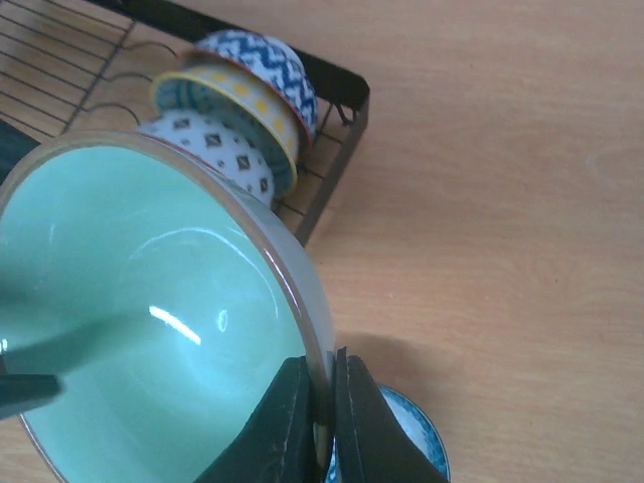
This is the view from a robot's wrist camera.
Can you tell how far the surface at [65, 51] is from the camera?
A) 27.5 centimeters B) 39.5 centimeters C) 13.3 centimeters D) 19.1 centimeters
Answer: B
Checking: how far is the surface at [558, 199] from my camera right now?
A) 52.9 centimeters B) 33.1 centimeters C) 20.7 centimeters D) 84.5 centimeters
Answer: B
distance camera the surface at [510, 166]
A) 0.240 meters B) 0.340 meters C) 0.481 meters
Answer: B
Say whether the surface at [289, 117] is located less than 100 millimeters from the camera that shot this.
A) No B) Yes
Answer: A
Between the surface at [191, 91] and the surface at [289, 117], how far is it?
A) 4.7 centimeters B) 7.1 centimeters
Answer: B
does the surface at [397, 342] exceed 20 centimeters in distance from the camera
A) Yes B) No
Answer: A
